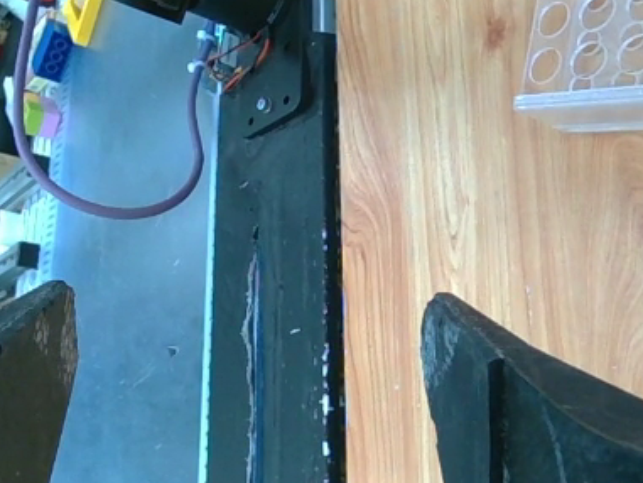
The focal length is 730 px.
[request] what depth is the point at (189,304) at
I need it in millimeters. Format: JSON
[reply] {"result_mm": 535}
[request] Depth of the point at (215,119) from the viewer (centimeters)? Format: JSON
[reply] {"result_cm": 55.3}
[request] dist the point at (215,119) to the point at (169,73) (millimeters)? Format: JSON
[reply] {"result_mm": 110}
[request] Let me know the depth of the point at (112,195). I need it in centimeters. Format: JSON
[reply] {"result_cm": 68.8}
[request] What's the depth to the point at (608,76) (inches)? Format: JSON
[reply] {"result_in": 10.4}
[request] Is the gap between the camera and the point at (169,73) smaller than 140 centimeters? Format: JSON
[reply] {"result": true}
